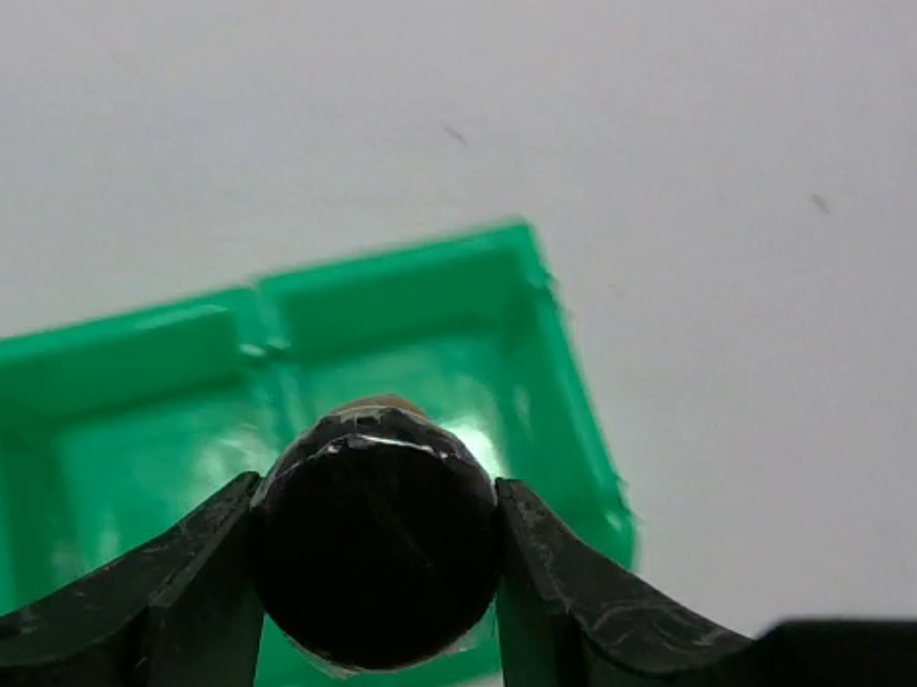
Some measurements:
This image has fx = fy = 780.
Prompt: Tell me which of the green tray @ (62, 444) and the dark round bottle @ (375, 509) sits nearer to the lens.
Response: dark round bottle

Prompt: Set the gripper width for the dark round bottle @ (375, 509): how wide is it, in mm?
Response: 39

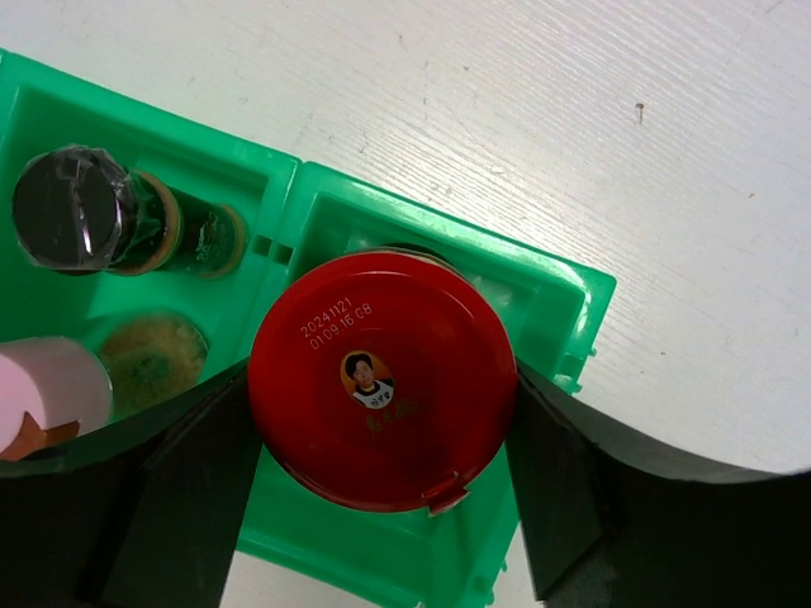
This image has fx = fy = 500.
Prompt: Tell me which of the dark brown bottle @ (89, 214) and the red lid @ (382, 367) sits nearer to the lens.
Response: red lid

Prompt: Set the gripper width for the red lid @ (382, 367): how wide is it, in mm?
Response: 63

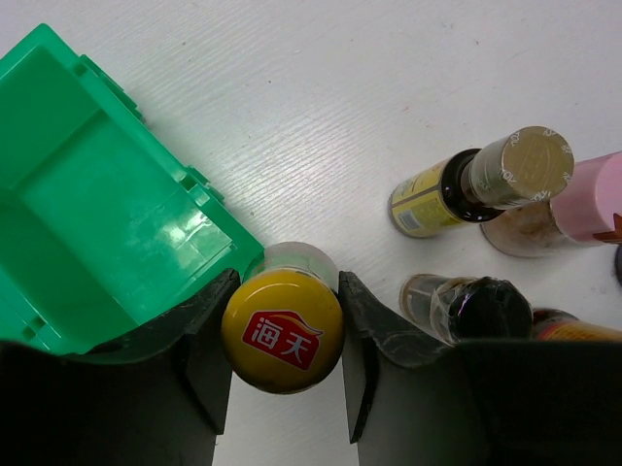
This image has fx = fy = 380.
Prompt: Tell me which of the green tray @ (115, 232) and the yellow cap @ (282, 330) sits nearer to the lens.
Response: yellow cap

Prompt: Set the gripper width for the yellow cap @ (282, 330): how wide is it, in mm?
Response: 32

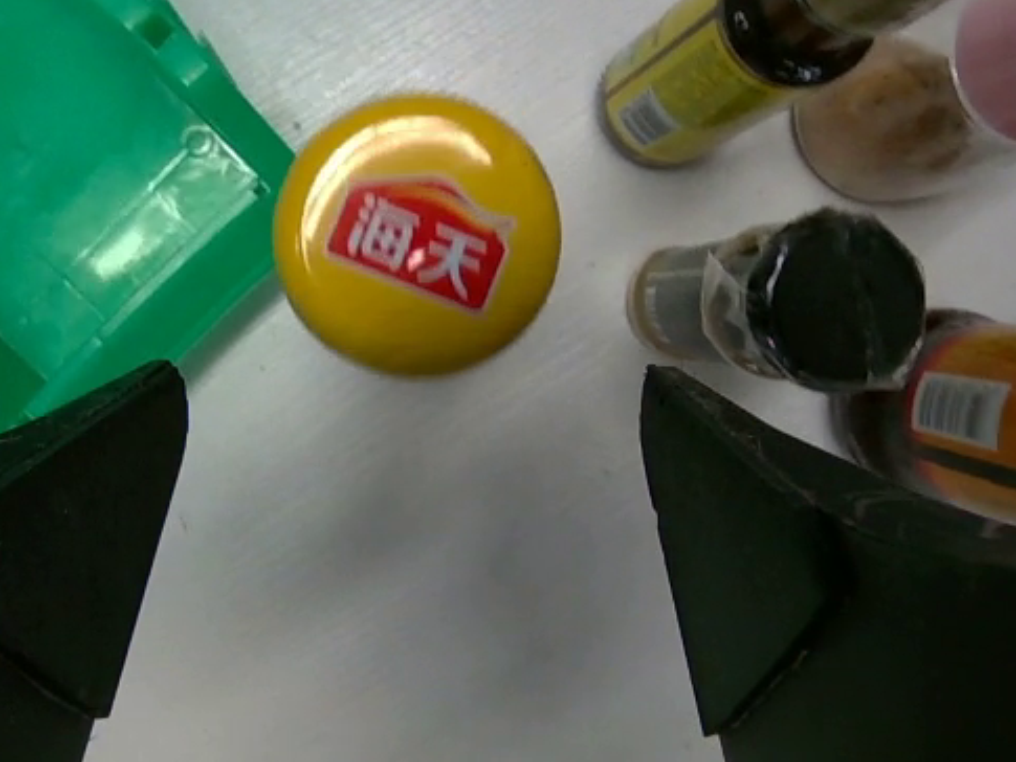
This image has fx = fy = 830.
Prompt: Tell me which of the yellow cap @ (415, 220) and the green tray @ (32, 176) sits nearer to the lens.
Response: yellow cap

